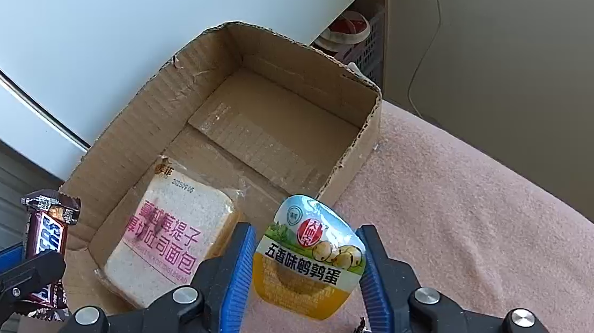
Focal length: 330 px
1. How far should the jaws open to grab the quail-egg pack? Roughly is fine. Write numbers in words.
thirty-six millimetres
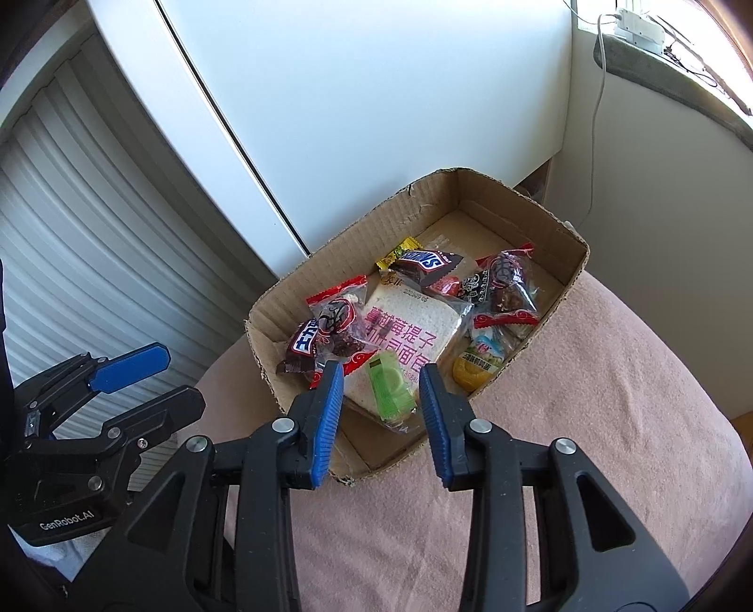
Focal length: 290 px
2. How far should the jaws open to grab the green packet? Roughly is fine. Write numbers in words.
twenty-three millimetres
